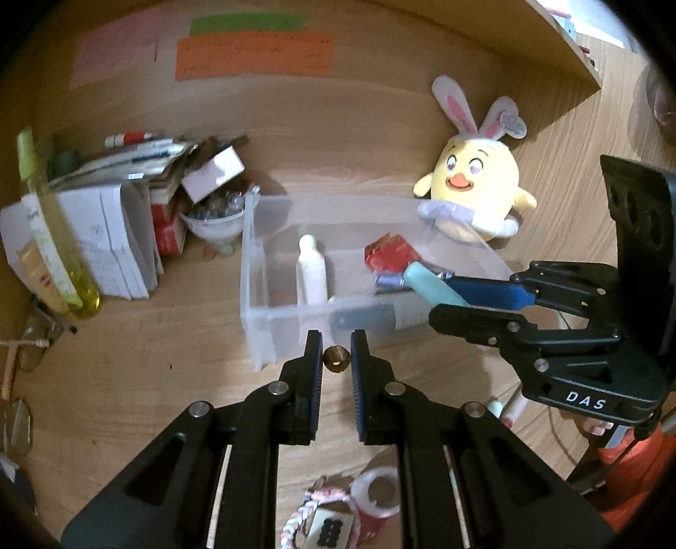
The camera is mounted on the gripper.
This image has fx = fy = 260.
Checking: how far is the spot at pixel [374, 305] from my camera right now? Approximately 7.0 inches.
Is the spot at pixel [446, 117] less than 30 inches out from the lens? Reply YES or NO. YES
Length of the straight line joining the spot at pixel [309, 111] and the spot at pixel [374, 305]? Around 11.3 inches.
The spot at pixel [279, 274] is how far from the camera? 11.4 inches or so.
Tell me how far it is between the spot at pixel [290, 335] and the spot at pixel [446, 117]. About 16.9 inches, straight-line.
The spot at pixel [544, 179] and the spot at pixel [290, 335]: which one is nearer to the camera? The spot at pixel [290, 335].
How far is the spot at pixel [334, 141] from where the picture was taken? It's 13.8 inches away.
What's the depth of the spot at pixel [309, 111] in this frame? The camera is 12.1 inches from the spot at pixel [309, 111].
